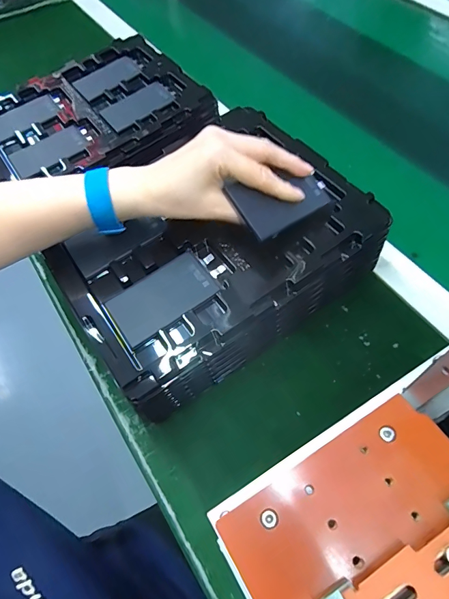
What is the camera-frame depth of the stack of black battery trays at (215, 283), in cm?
38.9
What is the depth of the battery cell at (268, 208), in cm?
34.1
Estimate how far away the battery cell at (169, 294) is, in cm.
33.8
